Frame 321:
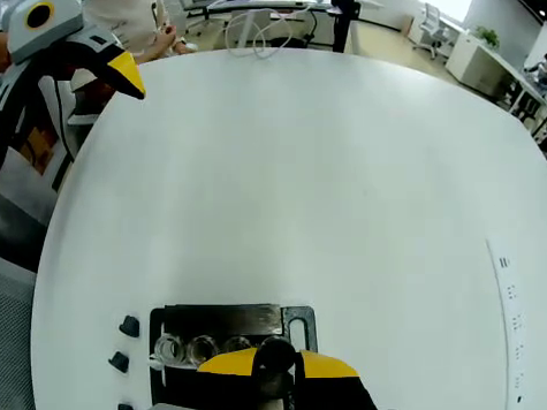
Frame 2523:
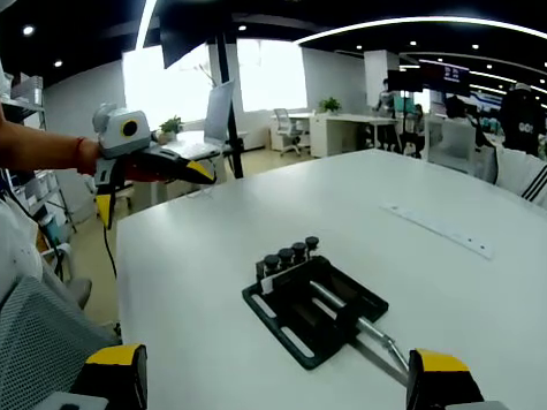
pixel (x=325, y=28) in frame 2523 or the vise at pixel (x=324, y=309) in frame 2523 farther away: pixel (x=325, y=28) in frame 2523
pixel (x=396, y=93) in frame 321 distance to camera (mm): 390
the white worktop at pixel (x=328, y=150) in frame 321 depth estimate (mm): 288
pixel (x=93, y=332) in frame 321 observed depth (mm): 162
